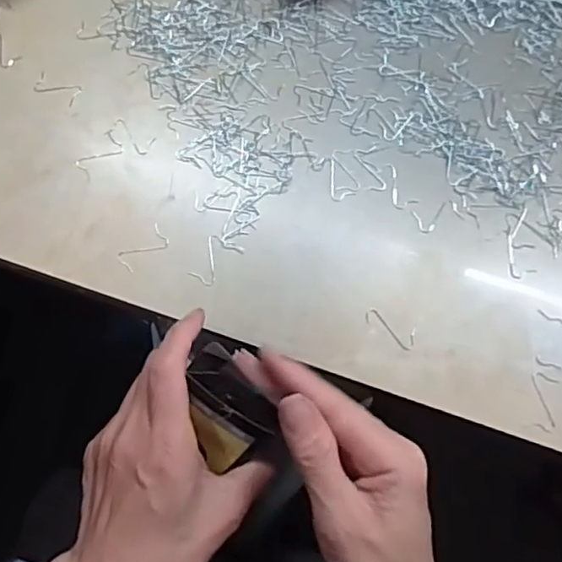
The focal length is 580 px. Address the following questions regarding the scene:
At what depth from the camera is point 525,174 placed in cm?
45.0

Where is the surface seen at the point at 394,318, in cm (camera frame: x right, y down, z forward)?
(7.3, 2.1, 40.6)

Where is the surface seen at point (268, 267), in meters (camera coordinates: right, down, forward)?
(-0.009, -0.011, 0.401)

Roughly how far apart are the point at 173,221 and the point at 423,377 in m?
0.191

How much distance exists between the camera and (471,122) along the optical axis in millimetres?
456

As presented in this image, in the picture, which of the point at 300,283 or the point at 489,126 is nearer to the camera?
the point at 300,283

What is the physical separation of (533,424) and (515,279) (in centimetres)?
9.2

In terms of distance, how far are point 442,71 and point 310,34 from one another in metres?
0.111

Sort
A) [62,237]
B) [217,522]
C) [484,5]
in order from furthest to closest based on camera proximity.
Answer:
[484,5] → [62,237] → [217,522]

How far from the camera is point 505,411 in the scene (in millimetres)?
400

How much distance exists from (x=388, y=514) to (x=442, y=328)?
0.496ft

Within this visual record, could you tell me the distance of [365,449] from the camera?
29.4 cm

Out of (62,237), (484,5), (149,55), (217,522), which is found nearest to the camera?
(217,522)

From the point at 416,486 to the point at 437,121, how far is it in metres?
0.272

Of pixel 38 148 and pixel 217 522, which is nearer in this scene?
pixel 217 522

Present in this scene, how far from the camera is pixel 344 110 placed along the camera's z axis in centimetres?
44.3

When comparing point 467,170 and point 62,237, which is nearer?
point 62,237

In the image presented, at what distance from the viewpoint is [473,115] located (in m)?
0.458

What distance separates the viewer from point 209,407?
0.316m

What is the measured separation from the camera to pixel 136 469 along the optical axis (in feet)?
0.990

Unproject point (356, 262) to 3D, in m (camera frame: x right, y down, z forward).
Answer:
(0.050, -0.016, 0.412)

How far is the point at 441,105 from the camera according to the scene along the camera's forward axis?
0.456 m

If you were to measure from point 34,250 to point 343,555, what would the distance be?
251mm
